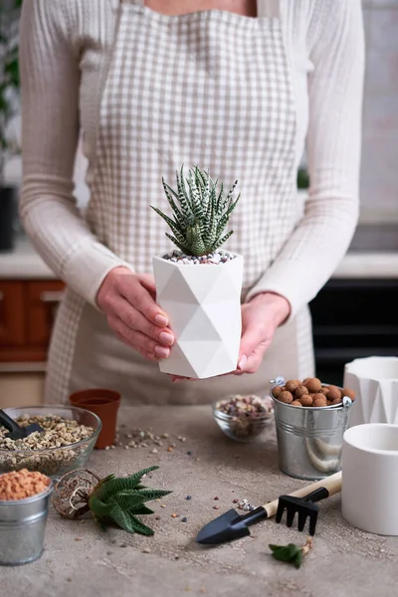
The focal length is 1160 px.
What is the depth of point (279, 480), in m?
1.22
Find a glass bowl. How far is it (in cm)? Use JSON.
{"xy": [244, 422], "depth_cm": 129.6}
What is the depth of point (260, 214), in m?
1.48
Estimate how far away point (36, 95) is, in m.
1.47
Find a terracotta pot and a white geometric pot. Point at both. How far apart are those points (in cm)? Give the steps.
Terracotta pot: pixel (100, 409), depth ≈ 129.4 cm
White geometric pot: pixel (201, 315), depth ≈ 118.6 cm
Gap in the image plane ≈ 15.4 cm
Depth gap = 129.4 - 118.6 = 10.8 cm
Distance = √(gap in the image plane² + depth gap²) = √(15.4² + 10.8²) = 18.8 cm
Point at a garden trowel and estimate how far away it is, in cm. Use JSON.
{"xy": [268, 510], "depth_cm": 111.5}
